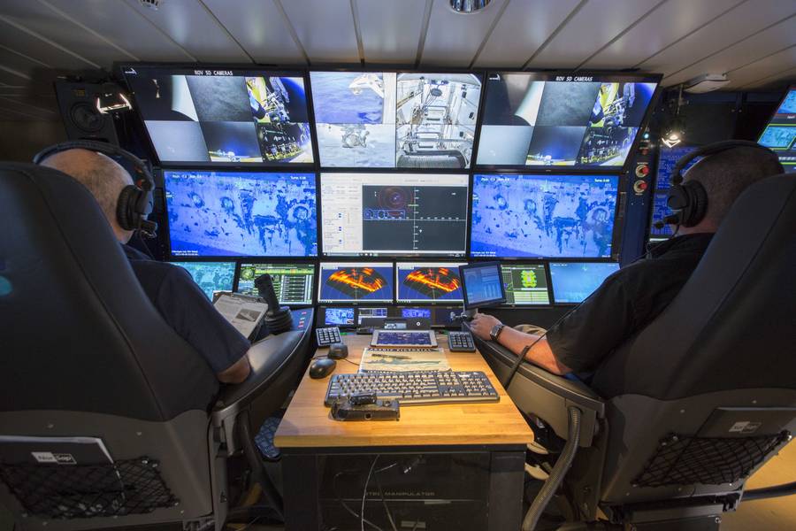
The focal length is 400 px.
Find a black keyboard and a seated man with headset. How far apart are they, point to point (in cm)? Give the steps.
Black keyboard: pixel (414, 387), depth ~ 102.0 cm
Seated man with headset: pixel (651, 271), depth ~ 94.1 cm
Difference in the image plane ~ 63.1 cm
Depth difference = 102.0 - 94.1 = 7.9 cm
Total distance = sqrt(difference in the image plane**2 + depth difference**2) = sqrt(63.1**2 + 7.9**2) = 63.6 cm
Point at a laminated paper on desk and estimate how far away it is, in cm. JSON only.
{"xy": [403, 364], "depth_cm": 118.4}
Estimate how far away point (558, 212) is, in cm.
164.4
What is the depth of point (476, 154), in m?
1.590
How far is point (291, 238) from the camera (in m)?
1.617
